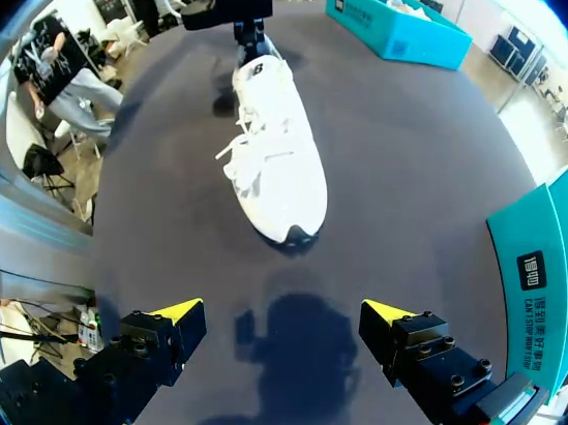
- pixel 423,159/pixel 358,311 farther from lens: Pixel 423,159.
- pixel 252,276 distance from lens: 23.7 cm.
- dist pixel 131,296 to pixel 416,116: 54.1 cm.
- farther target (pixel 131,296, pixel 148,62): Pixel 148,62.
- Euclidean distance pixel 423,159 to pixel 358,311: 24.4 cm.
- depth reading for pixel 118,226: 26.9 cm.
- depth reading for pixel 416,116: 31.4 cm.
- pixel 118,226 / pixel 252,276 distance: 23.2 cm.
